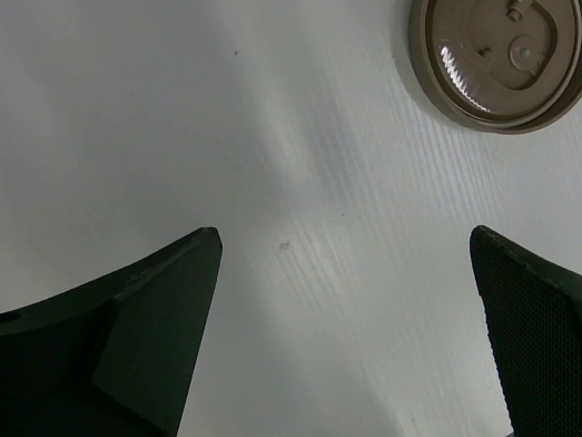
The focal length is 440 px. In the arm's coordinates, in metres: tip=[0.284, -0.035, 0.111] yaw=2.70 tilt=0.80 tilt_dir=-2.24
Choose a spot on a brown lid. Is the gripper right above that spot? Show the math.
Brown lid: at (506, 25)
Going straight down, the gripper lands at: (305, 200)
Gap right in the image: about 0.119 m
Gap up in the image: about 0.099 m
Image right, in the arm's axes = (cos(yaw), sin(yaw)) = (cos(2.70), sin(2.70)) = (-0.904, 0.427)
Image up, in the arm's axes = (-sin(yaw), cos(yaw)) = (-0.427, -0.904)
Move = gap right * image right + gap up * image up = 0.119 * (-0.904, 0.427) + 0.099 * (-0.427, -0.904) = (-0.150, -0.039) m
Goal = tip + move = (0.284, -0.035) + (-0.150, -0.039) = (0.134, -0.074) m
Length of the move = sqrt((-0.150)^2 + (-0.039)^2) = 0.155 m
Lined up (within 0.02 m)? 0.155 >= 0.02, so no
